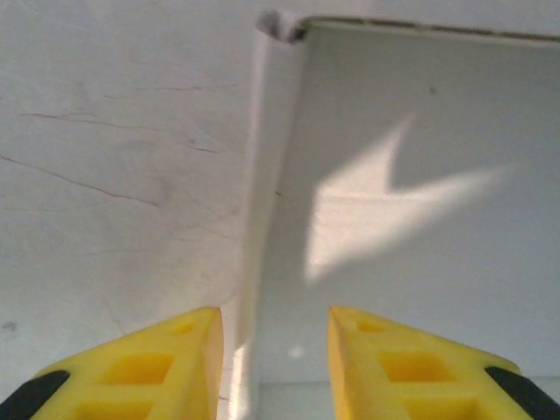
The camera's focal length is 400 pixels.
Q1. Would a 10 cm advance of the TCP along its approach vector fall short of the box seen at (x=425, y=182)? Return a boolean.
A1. false

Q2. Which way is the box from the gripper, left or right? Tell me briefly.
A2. Going by the photo, right.

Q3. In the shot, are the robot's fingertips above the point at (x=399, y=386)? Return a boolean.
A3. True.

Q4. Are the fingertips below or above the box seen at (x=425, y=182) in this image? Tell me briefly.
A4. In the image, the fingertips are below the box seen at (x=425, y=182).

